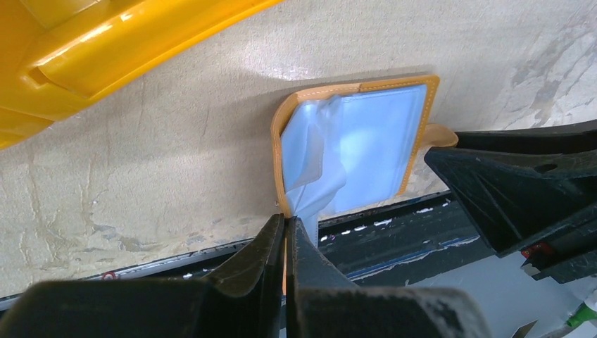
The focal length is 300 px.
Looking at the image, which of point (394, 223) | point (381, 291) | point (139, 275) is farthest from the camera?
point (394, 223)

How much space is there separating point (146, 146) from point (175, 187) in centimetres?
3.1

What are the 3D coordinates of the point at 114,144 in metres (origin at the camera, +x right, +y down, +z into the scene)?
(-0.099, -0.014, 0.157)

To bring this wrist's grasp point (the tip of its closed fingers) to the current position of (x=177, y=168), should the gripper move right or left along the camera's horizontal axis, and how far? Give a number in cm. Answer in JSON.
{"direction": "left", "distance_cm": 6.6}

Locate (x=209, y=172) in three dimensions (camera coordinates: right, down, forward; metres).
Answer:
(-0.058, 0.001, 0.186)

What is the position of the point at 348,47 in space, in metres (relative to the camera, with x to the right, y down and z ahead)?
(0.026, -0.071, 0.173)

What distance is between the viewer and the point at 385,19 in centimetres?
17.1

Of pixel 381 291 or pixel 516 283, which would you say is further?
pixel 516 283

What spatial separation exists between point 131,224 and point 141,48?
0.405ft

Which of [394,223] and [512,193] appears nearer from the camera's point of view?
[512,193]

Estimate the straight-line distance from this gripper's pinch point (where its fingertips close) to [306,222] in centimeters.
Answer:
1.4

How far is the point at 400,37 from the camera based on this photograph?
0.592ft

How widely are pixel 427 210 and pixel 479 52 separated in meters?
0.14

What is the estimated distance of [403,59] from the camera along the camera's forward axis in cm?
18.9

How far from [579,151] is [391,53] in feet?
0.38

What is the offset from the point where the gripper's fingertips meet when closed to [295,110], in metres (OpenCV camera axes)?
(0.003, -0.059, 0.024)

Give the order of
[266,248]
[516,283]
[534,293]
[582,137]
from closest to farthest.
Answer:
1. [266,248]
2. [582,137]
3. [516,283]
4. [534,293]

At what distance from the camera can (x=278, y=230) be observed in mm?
118

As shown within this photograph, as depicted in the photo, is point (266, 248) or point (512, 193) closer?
point (266, 248)

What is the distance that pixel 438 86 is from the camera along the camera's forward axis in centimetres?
21.2

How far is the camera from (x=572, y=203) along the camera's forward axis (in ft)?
0.48

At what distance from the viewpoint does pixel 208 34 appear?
0.11 m

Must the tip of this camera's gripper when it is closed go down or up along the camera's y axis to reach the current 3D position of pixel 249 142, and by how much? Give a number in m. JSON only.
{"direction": "up", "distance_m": 0.042}

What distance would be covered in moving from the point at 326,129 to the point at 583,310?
0.88 meters

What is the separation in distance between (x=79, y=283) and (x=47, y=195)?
0.17 meters

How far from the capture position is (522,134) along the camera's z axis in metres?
0.18

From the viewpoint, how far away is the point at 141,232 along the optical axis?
19.2 centimetres
